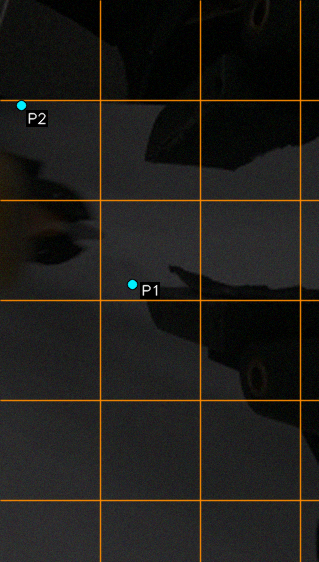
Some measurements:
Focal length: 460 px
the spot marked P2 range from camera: 30.7cm
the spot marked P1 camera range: 25.3cm
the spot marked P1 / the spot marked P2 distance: 15.5cm
